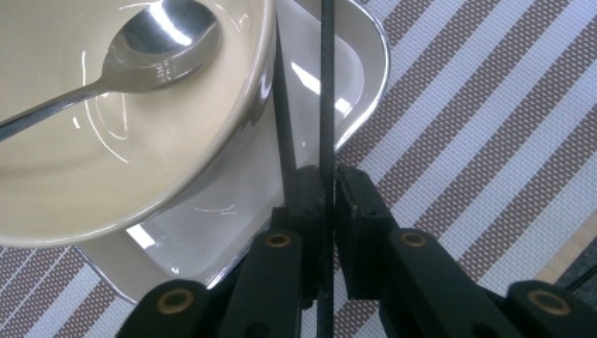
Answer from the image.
Distance from camera to the surface at (403, 278): does it exceed 5 inches?
no
Distance from camera to the surface at (203, 45): does it exceed 2.8 inches?
yes
Distance from camera to the surface at (547, 162): does it exceed 10 inches?
no
Distance from camera to the surface at (492, 16): does it exceed 10 inches?
no
Distance from camera to the surface at (473, 240): does it exceed 3.6 inches?
yes
